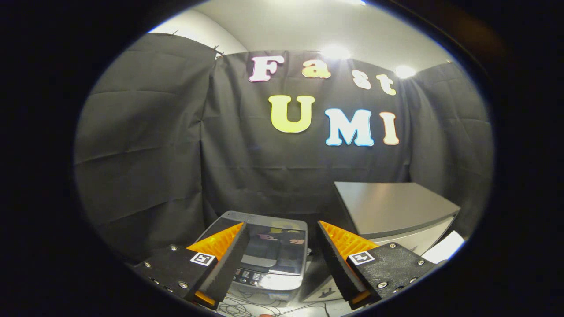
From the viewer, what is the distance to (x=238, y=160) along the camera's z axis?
0.940 meters

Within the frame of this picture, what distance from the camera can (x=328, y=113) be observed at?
37.14 inches

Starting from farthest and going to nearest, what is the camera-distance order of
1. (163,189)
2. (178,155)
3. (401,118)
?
1. (401,118)
2. (178,155)
3. (163,189)

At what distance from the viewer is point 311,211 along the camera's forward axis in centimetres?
99.1

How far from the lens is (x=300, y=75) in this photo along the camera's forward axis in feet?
3.064

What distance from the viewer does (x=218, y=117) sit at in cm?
86.1

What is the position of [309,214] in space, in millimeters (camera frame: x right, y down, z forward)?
(178, 422, 992)

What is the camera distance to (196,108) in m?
0.767

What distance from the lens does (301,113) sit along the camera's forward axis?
960 millimetres

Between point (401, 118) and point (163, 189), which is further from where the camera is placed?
point (401, 118)

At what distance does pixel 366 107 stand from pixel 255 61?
39.63 inches

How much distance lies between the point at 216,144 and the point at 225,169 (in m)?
0.201

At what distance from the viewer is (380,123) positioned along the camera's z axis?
0.900 m

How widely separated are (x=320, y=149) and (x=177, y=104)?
1.018m

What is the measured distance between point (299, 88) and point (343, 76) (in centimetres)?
41.9

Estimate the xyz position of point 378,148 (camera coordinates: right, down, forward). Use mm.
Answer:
(702, -142, 915)

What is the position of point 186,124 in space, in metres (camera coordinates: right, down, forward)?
(-0.623, -0.291, 0.718)

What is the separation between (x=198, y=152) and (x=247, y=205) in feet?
1.764

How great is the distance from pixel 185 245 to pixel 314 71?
174.5cm

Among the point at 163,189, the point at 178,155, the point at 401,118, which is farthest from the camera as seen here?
the point at 401,118

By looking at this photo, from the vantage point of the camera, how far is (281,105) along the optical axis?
95.3 cm

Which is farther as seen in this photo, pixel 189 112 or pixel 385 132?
pixel 385 132
